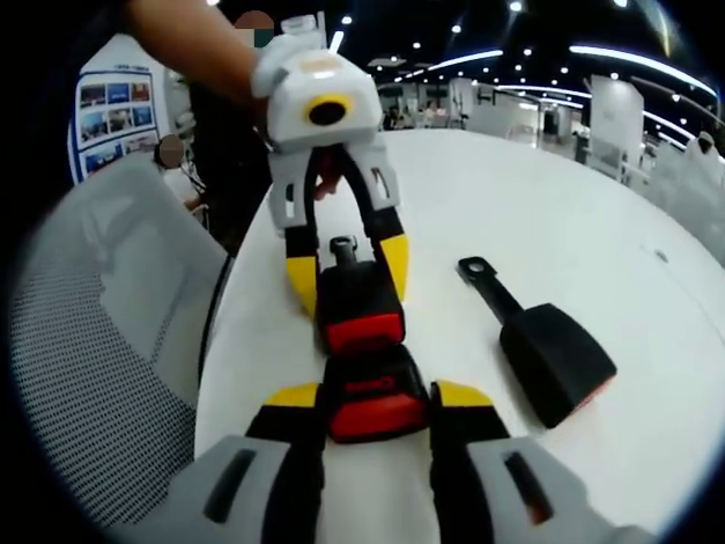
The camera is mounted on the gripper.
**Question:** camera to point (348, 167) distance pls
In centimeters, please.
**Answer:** It's 17.4 centimeters away.

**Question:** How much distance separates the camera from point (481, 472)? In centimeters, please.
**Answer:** It's about 4.1 centimeters away.

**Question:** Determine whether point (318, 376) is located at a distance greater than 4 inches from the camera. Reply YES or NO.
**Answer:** YES

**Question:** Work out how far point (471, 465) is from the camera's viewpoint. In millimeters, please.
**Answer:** It's 45 millimeters away.

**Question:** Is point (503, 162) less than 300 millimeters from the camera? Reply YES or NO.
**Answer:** NO

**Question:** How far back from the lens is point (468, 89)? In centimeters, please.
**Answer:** I'd say 429.6 centimeters.

